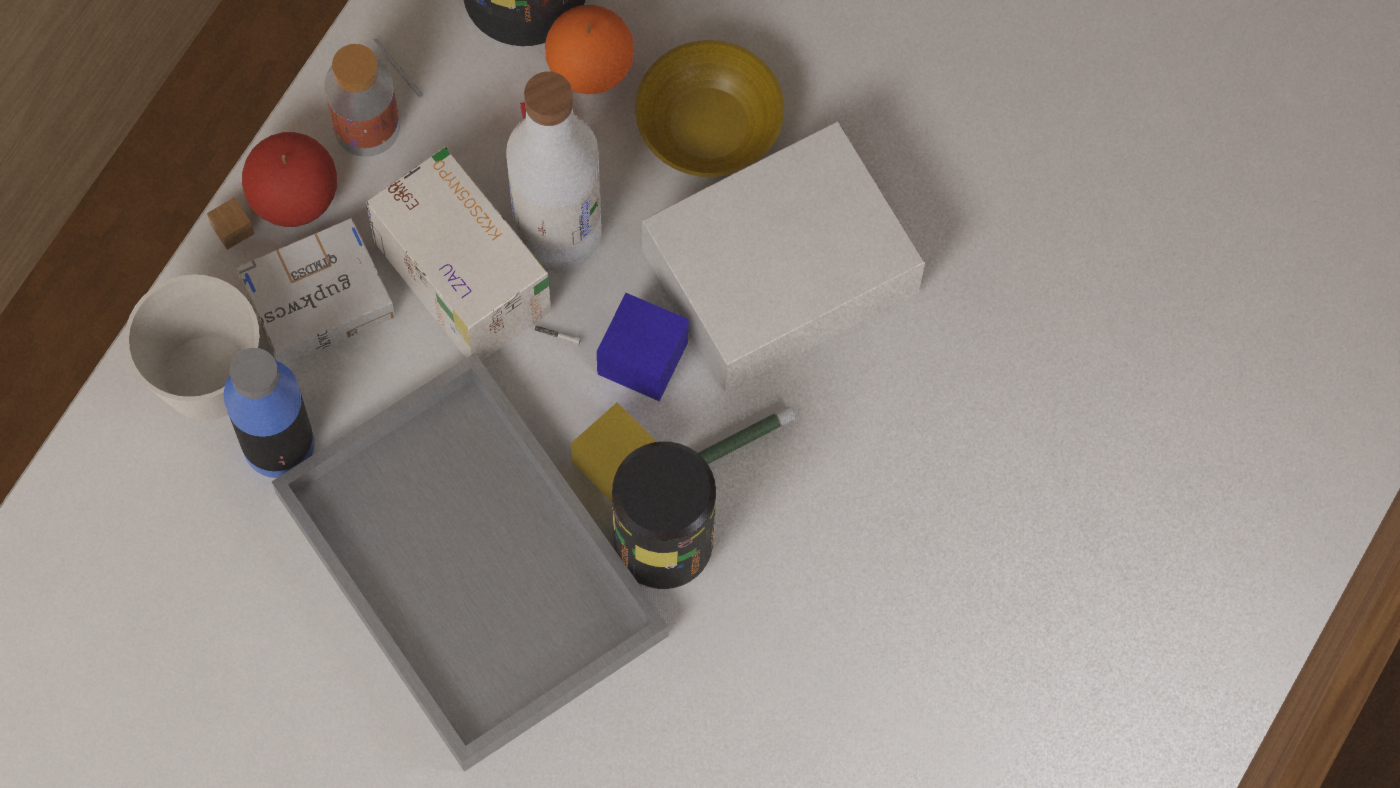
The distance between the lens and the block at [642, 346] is 2.2 m.
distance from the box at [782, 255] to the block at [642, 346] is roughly 0.1 m
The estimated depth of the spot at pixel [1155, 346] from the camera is 2.3 m.
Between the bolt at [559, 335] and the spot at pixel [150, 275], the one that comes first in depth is the bolt at [559, 335].
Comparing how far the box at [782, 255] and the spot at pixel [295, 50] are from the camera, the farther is the spot at pixel [295, 50].
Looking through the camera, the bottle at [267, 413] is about 2.1 m away.
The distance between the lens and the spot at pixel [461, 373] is 2.2 m.
